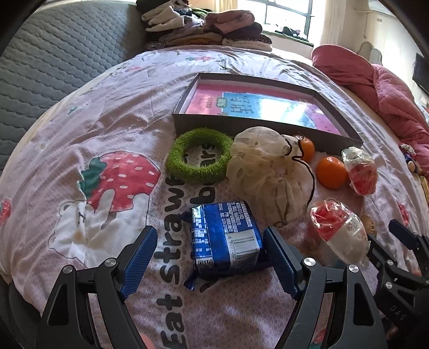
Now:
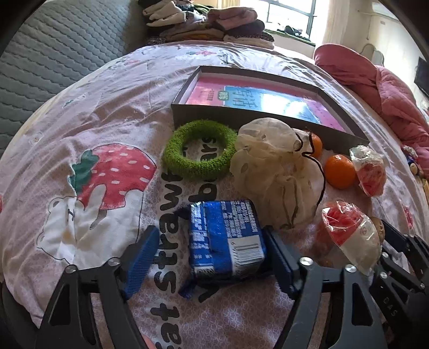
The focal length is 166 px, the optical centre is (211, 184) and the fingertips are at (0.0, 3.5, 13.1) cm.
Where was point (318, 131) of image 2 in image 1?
[311, 135]
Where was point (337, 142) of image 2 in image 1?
[331, 145]
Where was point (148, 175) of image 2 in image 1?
[153, 180]
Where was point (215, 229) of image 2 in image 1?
[214, 227]
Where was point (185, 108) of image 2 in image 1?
[185, 117]
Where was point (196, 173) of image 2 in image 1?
[197, 177]
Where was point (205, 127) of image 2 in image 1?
[204, 135]
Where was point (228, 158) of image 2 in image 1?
[224, 164]
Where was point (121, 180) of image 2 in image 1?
[128, 185]
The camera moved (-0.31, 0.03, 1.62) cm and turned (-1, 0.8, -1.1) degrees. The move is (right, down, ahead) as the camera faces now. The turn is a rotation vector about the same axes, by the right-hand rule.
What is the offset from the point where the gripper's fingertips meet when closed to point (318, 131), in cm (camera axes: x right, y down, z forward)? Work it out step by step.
Same point in image 1: (311, 135)
Lens distortion: too large to triangulate
Estimated depth ≈ 17.2 cm
Right of the camera ≈ 13.6 cm
Down from the camera ≈ -6.7 cm
Offset = (right, down, depth) - fingertips = (13.6, -6.7, 17.2) - (0.0, 3.5, 13.1) = (13.6, -10.2, 4.1) cm
Between the fingers? no
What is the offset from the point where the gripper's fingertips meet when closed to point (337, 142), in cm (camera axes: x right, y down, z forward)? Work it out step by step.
Same point in image 1: (331, 145)
Lens distortion: too large to triangulate
Estimated depth ≈ 17.9 cm
Right of the camera ≈ 17.8 cm
Down from the camera ≈ -5.8 cm
Offset = (right, down, depth) - fingertips = (17.8, -5.8, 17.9) - (0.0, 3.5, 13.1) = (17.8, -9.3, 4.8) cm
Between the fingers? no
